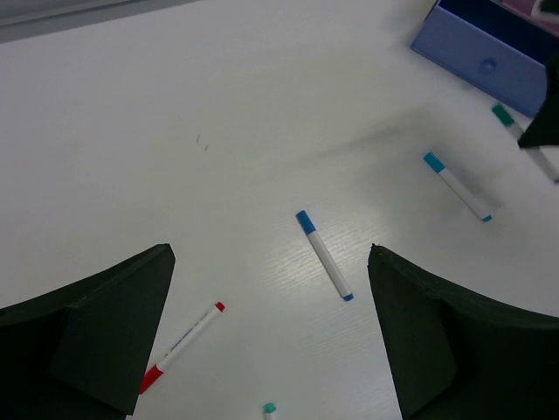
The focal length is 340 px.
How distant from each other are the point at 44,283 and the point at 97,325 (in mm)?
359

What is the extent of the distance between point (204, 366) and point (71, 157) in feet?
0.97

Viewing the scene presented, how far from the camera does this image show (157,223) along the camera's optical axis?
1.341 ft

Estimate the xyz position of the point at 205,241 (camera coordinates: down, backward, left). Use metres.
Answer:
(0.037, -0.410, 0.092)

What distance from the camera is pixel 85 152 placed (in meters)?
0.42

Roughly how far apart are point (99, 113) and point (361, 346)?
437mm

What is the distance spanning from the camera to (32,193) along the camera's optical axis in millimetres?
400

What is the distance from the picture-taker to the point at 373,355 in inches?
15.61

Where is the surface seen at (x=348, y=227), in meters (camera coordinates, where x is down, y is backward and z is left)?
(0.022, -0.437, -0.083)

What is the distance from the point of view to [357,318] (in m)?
0.41

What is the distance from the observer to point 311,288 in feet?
1.34

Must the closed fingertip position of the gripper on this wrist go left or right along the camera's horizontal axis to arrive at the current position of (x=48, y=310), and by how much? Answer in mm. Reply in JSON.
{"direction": "left", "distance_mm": 46}

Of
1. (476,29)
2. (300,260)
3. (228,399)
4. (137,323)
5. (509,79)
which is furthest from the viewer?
(509,79)

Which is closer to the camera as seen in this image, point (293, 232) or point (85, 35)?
point (293, 232)

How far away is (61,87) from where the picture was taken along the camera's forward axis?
0.44m

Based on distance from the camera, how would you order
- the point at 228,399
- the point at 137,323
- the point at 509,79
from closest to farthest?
the point at 137,323
the point at 228,399
the point at 509,79

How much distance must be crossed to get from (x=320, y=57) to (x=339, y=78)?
4.4cm

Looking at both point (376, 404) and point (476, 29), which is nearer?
point (376, 404)

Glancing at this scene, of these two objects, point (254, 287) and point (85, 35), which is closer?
point (254, 287)

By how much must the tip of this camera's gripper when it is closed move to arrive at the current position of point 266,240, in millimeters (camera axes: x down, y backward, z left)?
(18, -270, 13)

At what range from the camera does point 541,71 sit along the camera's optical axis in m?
0.47

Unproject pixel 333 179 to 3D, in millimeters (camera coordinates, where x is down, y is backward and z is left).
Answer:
(-40, -453, -67)

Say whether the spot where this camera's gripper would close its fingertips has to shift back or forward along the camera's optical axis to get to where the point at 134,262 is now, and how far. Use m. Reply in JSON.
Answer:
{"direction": "back", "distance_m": 0.031}

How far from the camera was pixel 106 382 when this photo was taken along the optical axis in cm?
9.4

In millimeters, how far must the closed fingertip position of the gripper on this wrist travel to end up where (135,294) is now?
56

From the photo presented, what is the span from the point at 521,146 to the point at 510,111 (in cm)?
15.7

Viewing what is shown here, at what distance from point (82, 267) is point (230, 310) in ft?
0.57
